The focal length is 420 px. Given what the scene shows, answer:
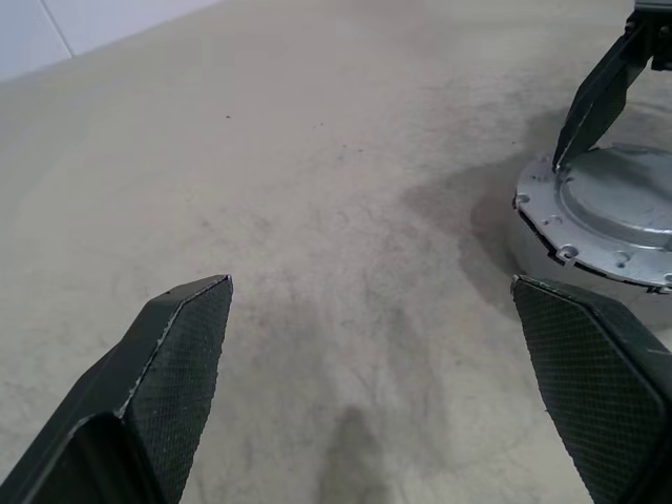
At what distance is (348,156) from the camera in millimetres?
282

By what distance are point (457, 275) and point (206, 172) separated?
0.193 meters

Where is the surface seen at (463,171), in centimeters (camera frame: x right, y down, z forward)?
(7.8, -5.1, 25.3)

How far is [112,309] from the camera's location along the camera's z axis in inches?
8.53

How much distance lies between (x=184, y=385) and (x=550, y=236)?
0.143 metres

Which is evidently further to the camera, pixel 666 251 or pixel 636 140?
pixel 636 140

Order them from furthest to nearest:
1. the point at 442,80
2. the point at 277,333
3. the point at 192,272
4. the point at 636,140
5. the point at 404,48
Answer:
1. the point at 404,48
2. the point at 442,80
3. the point at 636,140
4. the point at 192,272
5. the point at 277,333

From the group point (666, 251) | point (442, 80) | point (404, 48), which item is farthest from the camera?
point (404, 48)

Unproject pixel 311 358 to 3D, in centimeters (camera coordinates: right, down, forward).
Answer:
(-1.0, 4.4, 17.7)

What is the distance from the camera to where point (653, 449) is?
0.059m

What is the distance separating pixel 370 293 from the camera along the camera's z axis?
0.197 meters

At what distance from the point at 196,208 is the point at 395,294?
0.480 feet

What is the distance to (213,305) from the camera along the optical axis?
0.094 meters

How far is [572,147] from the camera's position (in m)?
0.181

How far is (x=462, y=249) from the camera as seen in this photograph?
0.208 meters

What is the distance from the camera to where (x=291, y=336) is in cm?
18.7

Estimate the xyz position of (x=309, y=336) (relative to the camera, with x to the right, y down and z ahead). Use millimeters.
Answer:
(-12, 37, 185)

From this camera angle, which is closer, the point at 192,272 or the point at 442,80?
the point at 192,272

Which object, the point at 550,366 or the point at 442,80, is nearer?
the point at 550,366

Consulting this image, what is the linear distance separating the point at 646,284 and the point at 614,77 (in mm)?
98

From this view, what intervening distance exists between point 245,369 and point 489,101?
26.0 centimetres

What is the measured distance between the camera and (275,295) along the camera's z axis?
20.6cm

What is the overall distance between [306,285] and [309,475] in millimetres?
88
